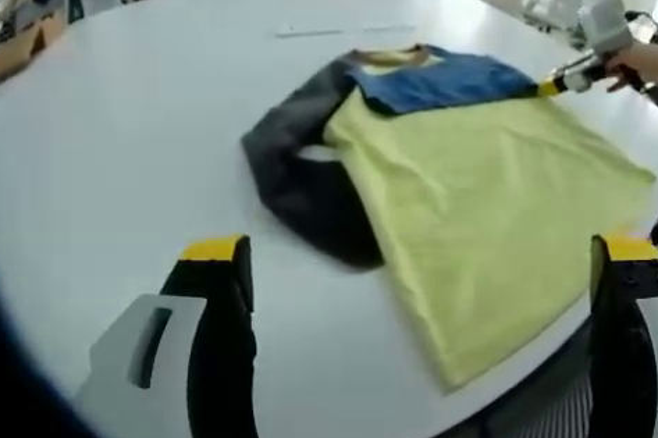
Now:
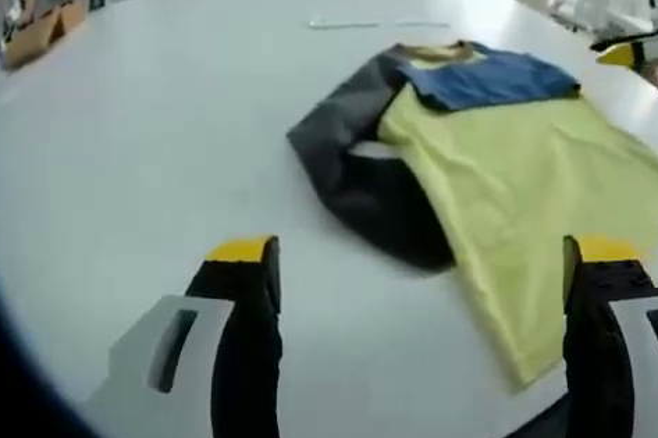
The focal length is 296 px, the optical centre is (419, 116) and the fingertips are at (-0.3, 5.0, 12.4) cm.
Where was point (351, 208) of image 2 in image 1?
[290, 210]
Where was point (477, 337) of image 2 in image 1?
[404, 337]
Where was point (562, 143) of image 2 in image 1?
[513, 144]
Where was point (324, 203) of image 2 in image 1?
[267, 205]
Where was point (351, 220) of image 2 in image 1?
[290, 221]
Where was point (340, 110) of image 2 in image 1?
[287, 116]
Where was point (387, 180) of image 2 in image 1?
[326, 182]
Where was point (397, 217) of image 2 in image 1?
[332, 218]
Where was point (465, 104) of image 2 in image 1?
[412, 108]
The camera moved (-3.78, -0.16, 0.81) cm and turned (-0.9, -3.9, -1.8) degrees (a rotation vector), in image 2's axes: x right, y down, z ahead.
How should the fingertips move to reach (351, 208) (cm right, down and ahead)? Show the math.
Match in image 1: (290, 210)
Lens distortion: too large to triangulate
Depth ≈ 20.4 cm
Right of the camera ≈ -4.9 cm
Down from the camera ≈ 6.7 cm
From the fingertips = (right, down, depth) − fingertips = (-4.9, 6.7, 20.4) − (-0.3, 5.0, 12.4) = (-4.6, 1.7, 8.0) cm
Between the fingers? no
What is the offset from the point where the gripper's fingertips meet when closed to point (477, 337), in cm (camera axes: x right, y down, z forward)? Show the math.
Match in image 1: (404, 337)
Lens distortion: too large to triangulate
Depth ≈ 14.7 cm
Right of the camera ≈ 3.7 cm
Down from the camera ≈ 14.1 cm
From the fingertips = (right, down, depth) − fingertips = (3.7, 14.1, 14.7) − (-0.3, 5.0, 12.4) = (4.0, 9.1, 2.3) cm
Between the fingers? no
